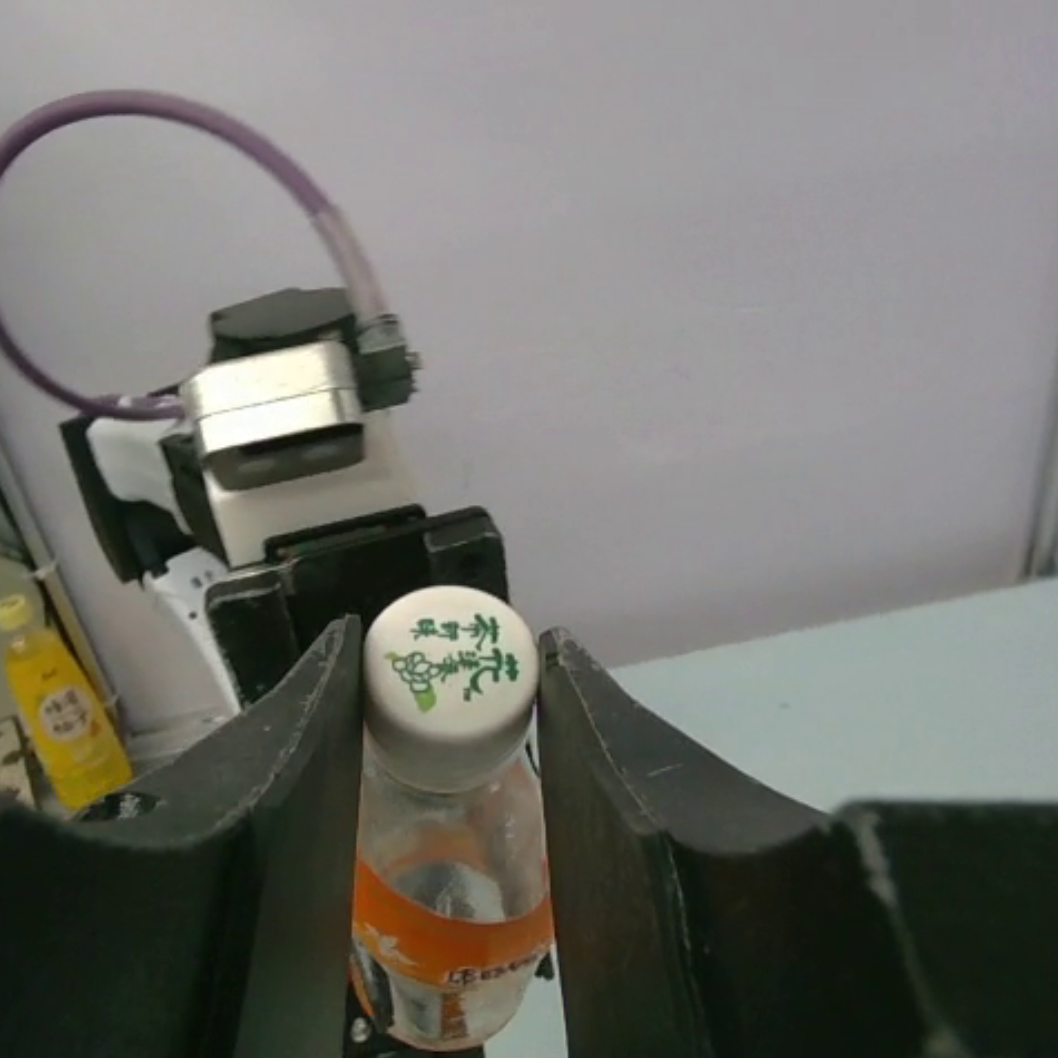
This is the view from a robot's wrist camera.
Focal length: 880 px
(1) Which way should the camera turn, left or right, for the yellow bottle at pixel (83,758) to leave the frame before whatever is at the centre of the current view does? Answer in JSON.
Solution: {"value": "right"}
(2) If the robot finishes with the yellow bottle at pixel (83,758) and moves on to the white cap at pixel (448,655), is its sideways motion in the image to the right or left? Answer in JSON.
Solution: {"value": "right"}
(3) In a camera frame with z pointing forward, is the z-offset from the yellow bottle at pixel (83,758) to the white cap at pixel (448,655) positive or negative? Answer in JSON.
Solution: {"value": "negative"}
